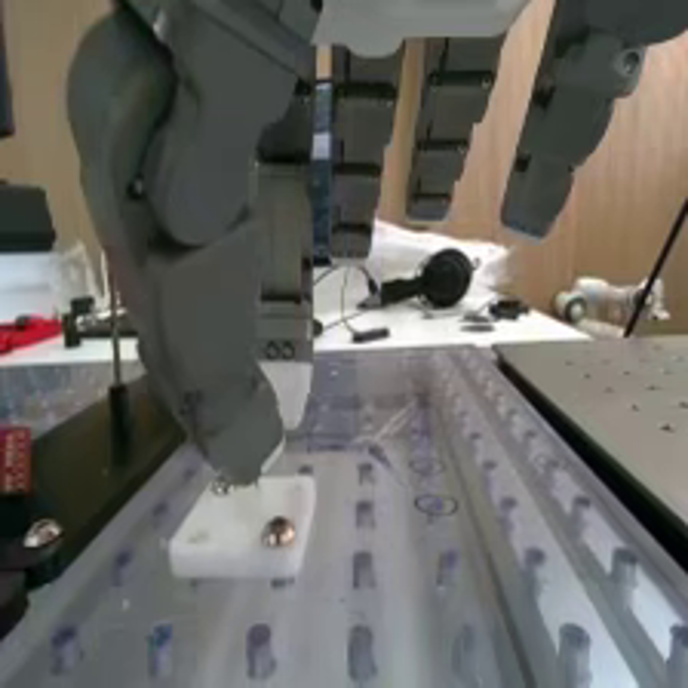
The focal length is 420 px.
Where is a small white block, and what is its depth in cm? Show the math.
Position in the image: (219, 535)
Opposite edges: (178, 530), (307, 525)
Size in pixels = sqrt((307 - 178)^2 + (530 - 525)^2) = 129 px
Real size ≈ 4.0 cm
Depth = focal length * real size / size in pixels = 420 * 4.0 / 129 = 13.0 cm
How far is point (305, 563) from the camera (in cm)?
12.4
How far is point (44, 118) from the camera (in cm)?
258.5
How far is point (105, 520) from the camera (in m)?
0.15
